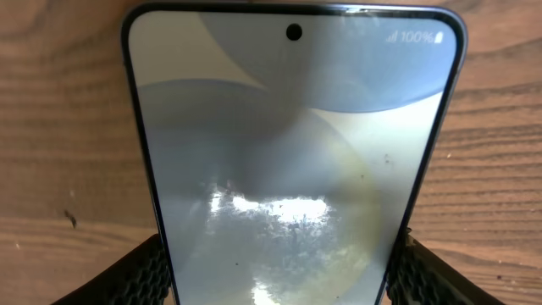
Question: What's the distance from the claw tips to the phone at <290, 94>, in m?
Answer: 0.057 m

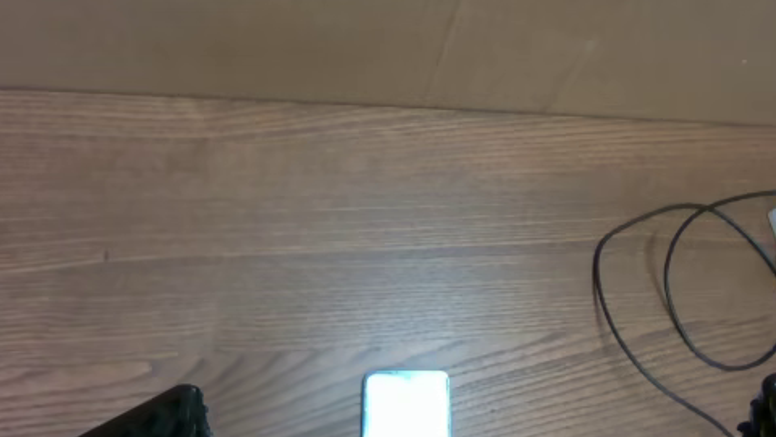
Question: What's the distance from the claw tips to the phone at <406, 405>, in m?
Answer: 0.387 m

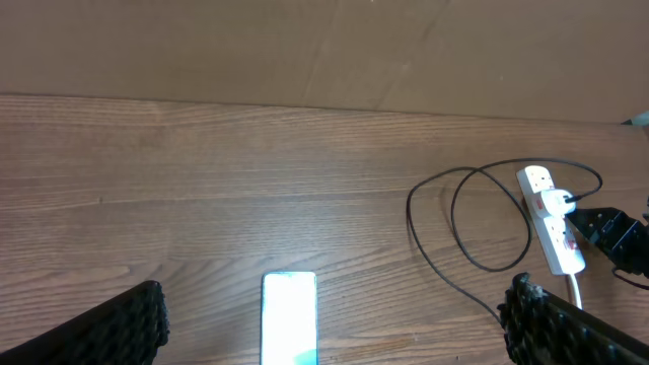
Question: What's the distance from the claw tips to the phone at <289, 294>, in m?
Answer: 0.387 m

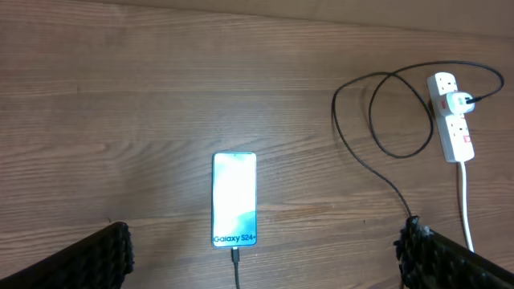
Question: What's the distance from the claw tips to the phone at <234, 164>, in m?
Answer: 0.363 m

